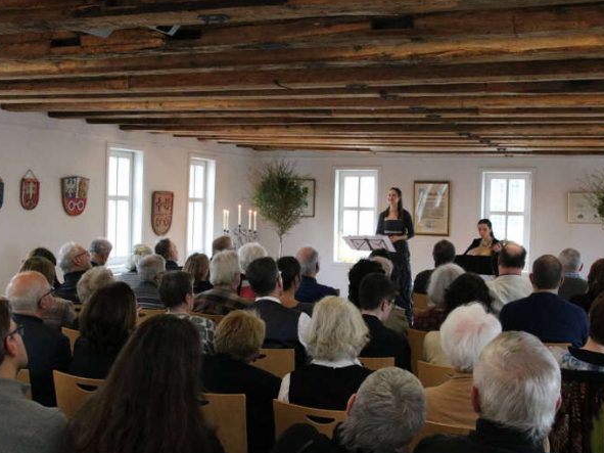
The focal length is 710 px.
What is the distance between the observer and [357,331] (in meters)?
3.06

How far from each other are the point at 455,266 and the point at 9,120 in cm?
493

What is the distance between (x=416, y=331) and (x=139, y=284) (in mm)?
2307

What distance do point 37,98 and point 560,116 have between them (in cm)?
468

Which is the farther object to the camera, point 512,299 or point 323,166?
point 323,166

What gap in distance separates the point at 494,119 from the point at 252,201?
220 inches

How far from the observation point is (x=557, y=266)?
15.0ft

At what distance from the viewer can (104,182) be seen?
872 cm

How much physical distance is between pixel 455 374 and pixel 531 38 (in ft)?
5.87

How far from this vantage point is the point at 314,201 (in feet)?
40.6

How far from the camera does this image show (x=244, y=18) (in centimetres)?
325

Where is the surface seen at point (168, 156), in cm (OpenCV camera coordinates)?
(-188, -97, 996)

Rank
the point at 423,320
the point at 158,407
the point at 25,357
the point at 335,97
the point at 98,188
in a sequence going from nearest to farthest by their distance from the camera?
the point at 158,407 → the point at 25,357 → the point at 423,320 → the point at 335,97 → the point at 98,188

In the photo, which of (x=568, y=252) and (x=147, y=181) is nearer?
(x=568, y=252)

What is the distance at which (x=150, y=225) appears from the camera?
9636 mm

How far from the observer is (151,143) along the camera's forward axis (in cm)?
961

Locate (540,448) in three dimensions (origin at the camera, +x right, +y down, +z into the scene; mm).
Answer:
(672, 626, 1989)

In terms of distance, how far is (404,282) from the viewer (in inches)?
350

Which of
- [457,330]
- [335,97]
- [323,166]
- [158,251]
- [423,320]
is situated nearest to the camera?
[457,330]

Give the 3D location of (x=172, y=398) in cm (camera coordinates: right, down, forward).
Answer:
(-34, 45, 186)

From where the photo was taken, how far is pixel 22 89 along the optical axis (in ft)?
19.0

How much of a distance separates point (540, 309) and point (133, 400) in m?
3.11

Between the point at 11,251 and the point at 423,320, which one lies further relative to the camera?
the point at 11,251
